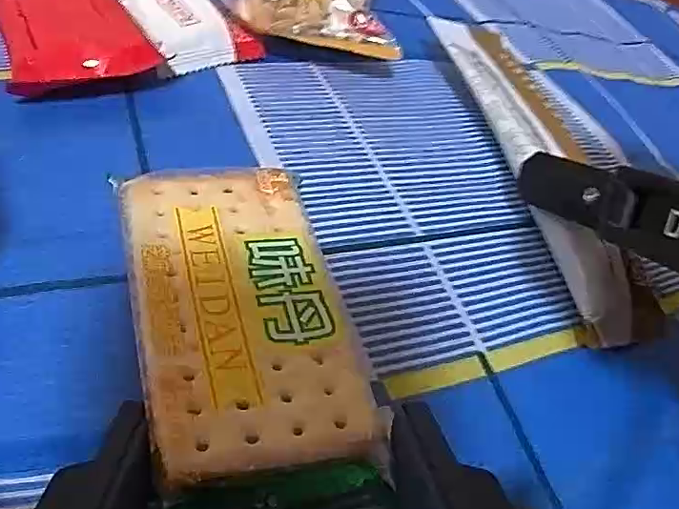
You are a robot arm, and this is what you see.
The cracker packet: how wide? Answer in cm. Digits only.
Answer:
4.7
